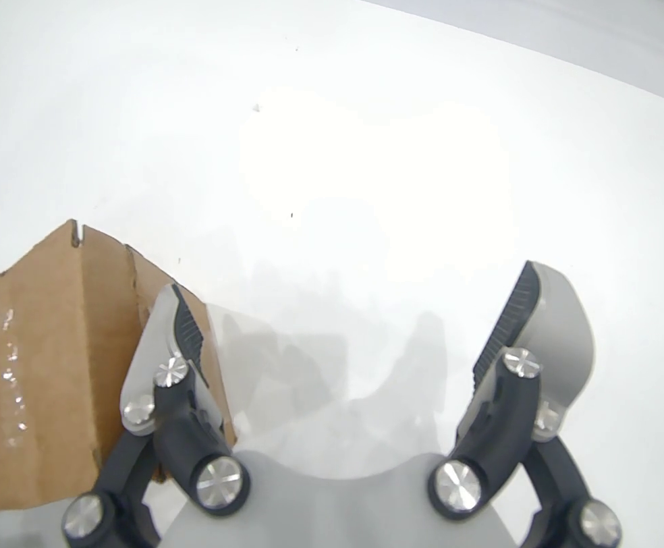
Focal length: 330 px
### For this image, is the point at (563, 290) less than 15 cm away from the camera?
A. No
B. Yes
B

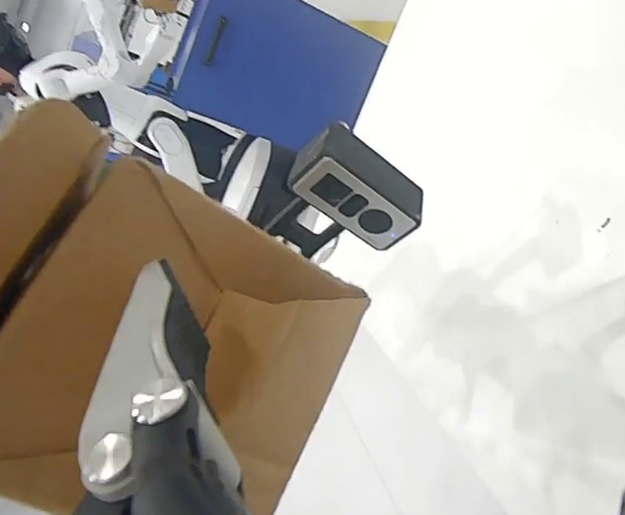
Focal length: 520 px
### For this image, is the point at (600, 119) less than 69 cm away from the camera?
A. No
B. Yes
B

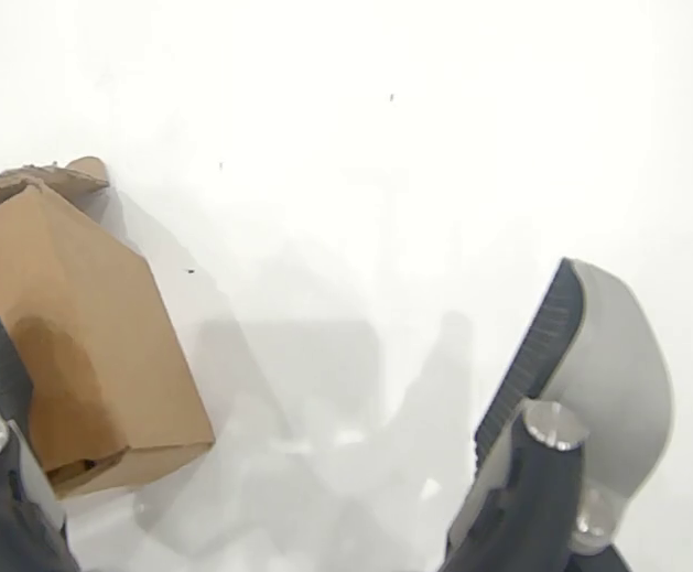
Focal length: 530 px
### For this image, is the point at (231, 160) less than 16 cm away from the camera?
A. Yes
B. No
B

